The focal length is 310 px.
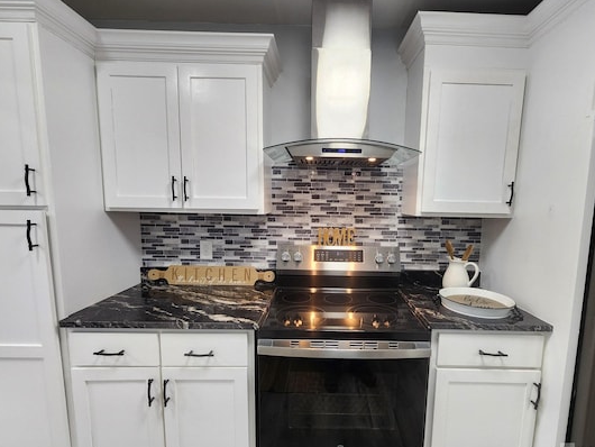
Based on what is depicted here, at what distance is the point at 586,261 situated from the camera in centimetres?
110

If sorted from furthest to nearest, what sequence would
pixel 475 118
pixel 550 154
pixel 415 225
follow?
pixel 415 225, pixel 475 118, pixel 550 154

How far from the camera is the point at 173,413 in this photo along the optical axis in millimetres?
1395

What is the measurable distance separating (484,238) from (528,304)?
549 millimetres

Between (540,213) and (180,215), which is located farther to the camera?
(180,215)

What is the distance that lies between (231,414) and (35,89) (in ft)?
5.20

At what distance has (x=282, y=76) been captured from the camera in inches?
76.0

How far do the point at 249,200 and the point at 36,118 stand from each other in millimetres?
911

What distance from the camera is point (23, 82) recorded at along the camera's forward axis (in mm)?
1321

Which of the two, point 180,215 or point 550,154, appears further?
point 180,215

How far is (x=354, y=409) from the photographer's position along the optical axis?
1.34 meters

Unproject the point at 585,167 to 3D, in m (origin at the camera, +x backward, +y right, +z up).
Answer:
(-1.10, 1.08, 0.21)

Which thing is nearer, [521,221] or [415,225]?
[521,221]

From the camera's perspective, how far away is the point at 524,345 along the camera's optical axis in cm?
127

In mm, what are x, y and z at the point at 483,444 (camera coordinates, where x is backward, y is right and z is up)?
(-1322, 861, -1021)

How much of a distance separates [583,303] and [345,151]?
1.15 meters

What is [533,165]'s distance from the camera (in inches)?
55.3

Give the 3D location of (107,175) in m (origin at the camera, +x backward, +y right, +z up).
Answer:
(-1.67, -0.97, 0.24)

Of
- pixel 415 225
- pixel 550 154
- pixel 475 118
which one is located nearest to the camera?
pixel 550 154

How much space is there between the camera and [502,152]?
1.53 metres

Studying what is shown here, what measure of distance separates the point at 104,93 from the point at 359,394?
74.4 inches

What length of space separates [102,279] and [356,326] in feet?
4.31

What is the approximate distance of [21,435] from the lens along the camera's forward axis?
1.44 meters
